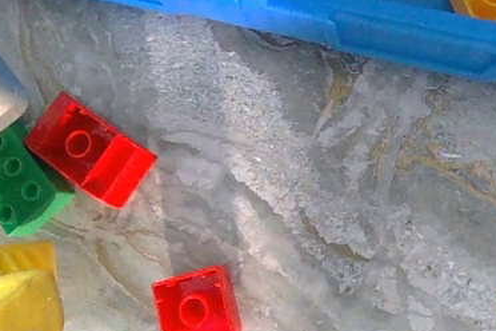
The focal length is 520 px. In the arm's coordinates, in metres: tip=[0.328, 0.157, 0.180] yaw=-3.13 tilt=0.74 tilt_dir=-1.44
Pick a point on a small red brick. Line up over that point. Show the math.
Small red brick: at (196, 310)
Where the gripper would land: (323, 267)
Gap right in the image: about -0.056 m
Gap up in the image: about -0.017 m
Image right, in the arm's axes = (cos(yaw), sin(yaw)) = (cos(-3.13), sin(-3.13)) = (-1.000, -0.012)
Image up, in the arm's axes = (-sin(yaw), cos(yaw)) = (0.012, -1.000)
Move = gap right * image right + gap up * image up = -0.056 * (-1.000, -0.012) + (-0.017) * (0.012, -1.000) = (0.056, 0.018) m
Goal = tip + move = (0.328, 0.157) + (0.056, 0.018) = (0.384, 0.175) m
Distance to move = sqrt(0.056^2 + 0.018^2) = 0.059 m
Lined up to begin with (within 0.02 m)? 0.059 >= 0.02, so no
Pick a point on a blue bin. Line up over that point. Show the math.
Blue bin: at (251, 2)
Where the gripper would land: (323, 267)
Gap right in the image: about -0.024 m
Gap up in the image: about 0.109 m
Image right, in the arm's axes = (cos(yaw), sin(yaw)) = (cos(-3.13), sin(-3.13)) = (-1.000, -0.012)
Image up, in the arm's axes = (-sin(yaw), cos(yaw)) = (0.012, -1.000)
Move = gap right * image right + gap up * image up = -0.024 * (-1.000, -0.012) + 0.109 * (0.012, -1.000) = (0.025, -0.109) m
Goal = tip + move = (0.328, 0.157) + (0.025, -0.109) = (0.353, 0.048) m
Distance to move = sqrt(0.025^2 + (-0.109)^2) = 0.112 m
Lined up to begin with (within 0.02 m)? 0.112 >= 0.02, so no
